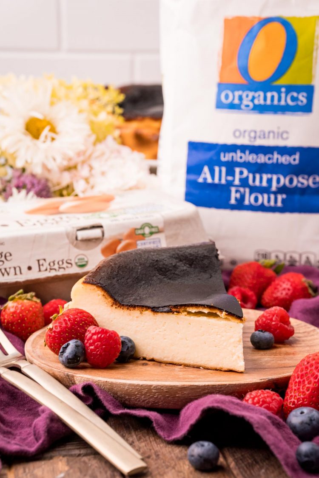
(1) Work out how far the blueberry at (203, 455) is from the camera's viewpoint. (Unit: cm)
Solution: 39.6 cm
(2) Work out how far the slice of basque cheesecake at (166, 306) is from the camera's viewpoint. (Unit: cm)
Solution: 47.0 cm
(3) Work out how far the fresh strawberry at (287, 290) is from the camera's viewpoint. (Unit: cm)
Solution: 58.0 cm
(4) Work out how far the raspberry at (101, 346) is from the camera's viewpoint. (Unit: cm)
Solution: 45.3 cm
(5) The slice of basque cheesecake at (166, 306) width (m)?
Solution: 0.067 m
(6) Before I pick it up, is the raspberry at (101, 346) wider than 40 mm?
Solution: no
